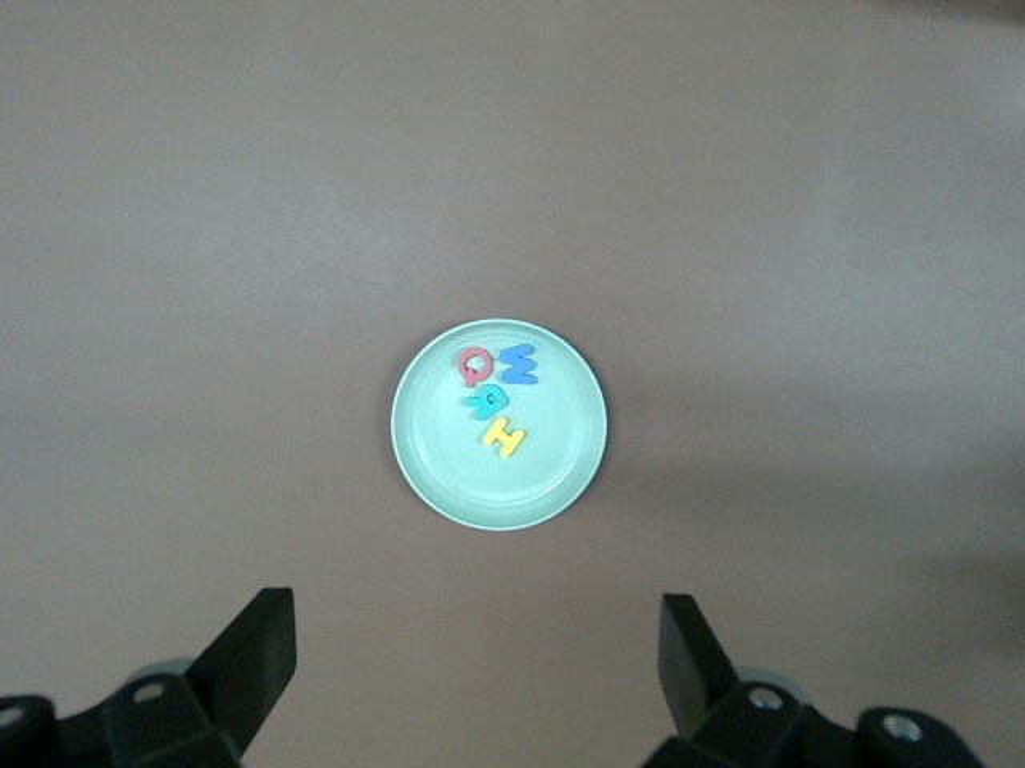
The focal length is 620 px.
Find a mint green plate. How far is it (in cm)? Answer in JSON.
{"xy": [489, 492], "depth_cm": 60.5}
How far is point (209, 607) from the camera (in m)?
0.625
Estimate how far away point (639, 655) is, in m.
0.631
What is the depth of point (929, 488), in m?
0.611
